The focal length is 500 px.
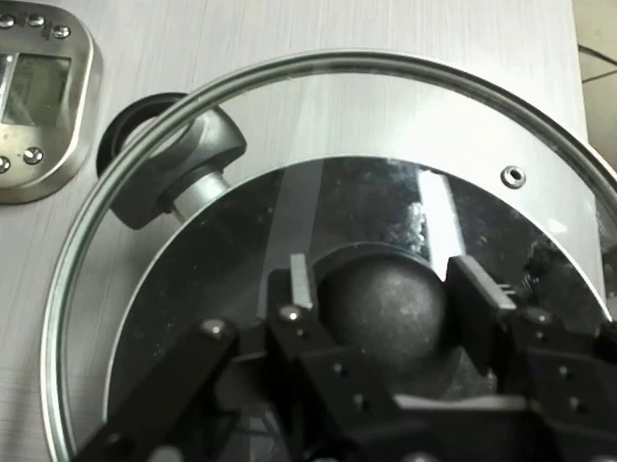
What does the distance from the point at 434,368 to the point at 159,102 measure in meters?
0.21

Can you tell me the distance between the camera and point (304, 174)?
22.9cm

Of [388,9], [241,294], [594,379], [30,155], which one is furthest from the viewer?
[388,9]

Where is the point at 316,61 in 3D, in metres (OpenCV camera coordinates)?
(0.004, -0.081, 0.240)

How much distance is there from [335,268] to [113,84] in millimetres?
326

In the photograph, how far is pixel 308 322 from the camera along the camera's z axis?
12.2cm

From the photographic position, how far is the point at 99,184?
216mm

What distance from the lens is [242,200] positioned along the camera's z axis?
0.738 ft

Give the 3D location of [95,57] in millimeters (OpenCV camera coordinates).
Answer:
(-173, -141, 399)

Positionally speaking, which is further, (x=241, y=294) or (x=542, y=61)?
(x=542, y=61)

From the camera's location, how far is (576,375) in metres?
0.10

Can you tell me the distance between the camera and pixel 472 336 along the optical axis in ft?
0.50

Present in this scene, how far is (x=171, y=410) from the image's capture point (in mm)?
90

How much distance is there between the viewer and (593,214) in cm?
22.8

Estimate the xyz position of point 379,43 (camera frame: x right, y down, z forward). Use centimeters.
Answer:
(6.1, -16.2, 43.6)

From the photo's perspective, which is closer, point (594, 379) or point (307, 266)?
point (594, 379)

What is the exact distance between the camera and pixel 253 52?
1.403ft

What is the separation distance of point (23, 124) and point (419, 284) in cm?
34.1

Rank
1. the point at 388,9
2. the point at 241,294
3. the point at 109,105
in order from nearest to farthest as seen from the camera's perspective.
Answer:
the point at 241,294
the point at 109,105
the point at 388,9

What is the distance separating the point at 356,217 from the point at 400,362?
0.08 m

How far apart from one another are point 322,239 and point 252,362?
0.11 meters

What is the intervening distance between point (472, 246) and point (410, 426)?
5.96 inches

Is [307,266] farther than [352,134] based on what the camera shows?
No
